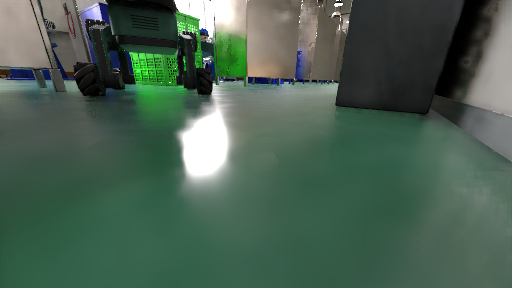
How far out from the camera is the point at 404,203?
0.386ft

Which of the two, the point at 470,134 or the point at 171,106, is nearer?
the point at 470,134

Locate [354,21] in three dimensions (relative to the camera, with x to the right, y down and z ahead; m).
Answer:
(0.262, -0.326, 0.488)

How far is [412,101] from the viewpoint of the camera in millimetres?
463

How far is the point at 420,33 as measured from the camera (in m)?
0.42

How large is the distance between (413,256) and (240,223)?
0.265 feet

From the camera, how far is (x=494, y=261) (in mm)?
80

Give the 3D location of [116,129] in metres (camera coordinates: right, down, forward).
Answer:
(-0.204, -0.021, 0.268)

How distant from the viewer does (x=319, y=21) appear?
127.20 inches

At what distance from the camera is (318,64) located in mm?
3639

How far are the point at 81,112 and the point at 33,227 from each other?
40.4 centimetres

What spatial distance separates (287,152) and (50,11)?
594.5cm

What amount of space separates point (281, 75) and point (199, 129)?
2468 millimetres

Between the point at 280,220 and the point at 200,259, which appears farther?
the point at 280,220

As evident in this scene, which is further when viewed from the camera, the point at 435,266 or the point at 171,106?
the point at 171,106

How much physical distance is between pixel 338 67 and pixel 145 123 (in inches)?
221.73

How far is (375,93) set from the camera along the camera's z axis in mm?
502

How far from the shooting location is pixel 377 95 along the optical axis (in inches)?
19.73

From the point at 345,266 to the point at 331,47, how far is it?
487.6cm

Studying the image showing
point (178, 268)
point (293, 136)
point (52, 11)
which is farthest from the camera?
point (52, 11)

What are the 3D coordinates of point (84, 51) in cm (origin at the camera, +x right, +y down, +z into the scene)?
(-307.5, -165.9, 329.2)

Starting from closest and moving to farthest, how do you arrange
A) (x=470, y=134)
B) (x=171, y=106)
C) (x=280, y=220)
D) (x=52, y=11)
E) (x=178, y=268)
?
(x=178, y=268)
(x=280, y=220)
(x=470, y=134)
(x=171, y=106)
(x=52, y=11)

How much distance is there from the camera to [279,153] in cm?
19.4
